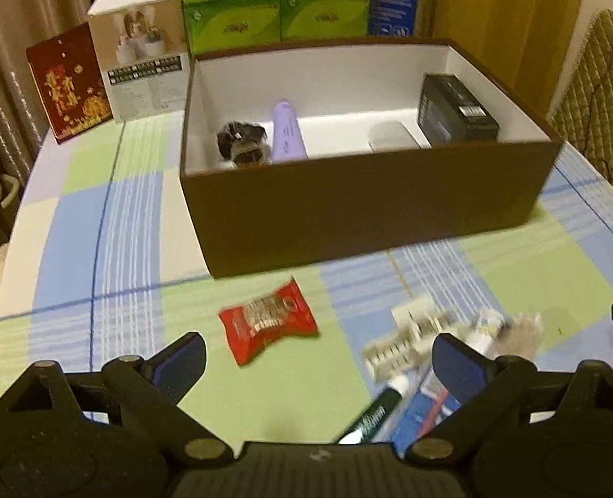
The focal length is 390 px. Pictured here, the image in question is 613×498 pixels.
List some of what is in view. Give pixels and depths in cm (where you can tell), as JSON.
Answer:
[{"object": "red snack packet", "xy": [269, 320], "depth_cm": 29.1}, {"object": "green marker", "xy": [374, 415], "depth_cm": 25.0}, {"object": "purple tube", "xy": [289, 136], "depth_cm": 44.8}, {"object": "dark hair tie", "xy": [244, 148]}, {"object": "brown box", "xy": [369, 214], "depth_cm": 31.9}, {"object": "checked tablecloth", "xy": [67, 235], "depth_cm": 37.8}]

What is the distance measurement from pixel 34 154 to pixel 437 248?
1624mm

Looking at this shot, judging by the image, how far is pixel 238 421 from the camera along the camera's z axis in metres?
0.261

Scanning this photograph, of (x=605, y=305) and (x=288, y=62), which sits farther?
(x=288, y=62)

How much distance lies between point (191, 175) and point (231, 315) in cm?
11.7

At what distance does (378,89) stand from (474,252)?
26.2cm

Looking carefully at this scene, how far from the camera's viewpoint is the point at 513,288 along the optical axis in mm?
331

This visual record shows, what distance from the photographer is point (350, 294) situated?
0.336 metres

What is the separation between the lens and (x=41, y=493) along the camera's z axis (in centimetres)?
4.1

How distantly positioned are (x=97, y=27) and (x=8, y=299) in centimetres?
35.6

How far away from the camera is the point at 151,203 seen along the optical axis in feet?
1.342

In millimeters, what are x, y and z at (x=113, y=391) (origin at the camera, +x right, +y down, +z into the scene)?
(-45, 33, 79)

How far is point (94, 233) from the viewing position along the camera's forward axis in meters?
0.381

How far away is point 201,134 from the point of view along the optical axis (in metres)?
0.385

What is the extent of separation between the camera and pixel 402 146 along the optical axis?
459 millimetres

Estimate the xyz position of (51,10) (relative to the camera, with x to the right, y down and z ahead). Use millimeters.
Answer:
(-914, -837, 957)

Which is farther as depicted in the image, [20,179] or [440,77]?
[20,179]

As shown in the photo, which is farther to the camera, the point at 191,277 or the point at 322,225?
the point at 191,277
